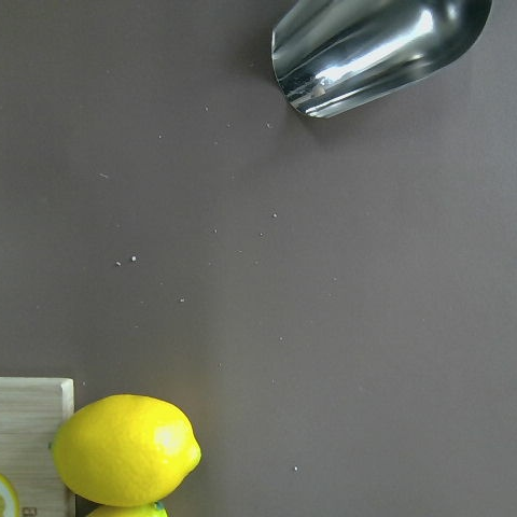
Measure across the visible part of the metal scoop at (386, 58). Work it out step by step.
Physical size: about 12.0 cm
Edge pixels: (273, 58), (457, 58)
Size in pixels = 457 - 273 = 184 px
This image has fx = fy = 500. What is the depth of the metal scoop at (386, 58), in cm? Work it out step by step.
Depth = focal length * physical size / size in pixels = 500 * 12.0 / 184 = 32.6 cm
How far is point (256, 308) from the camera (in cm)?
35.5
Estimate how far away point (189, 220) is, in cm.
35.1
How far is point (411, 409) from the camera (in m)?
0.362
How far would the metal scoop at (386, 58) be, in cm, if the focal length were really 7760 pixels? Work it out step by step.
Depth = focal length * physical size / size in pixels = 7760 * 12.0 / 184 = 506.1 cm
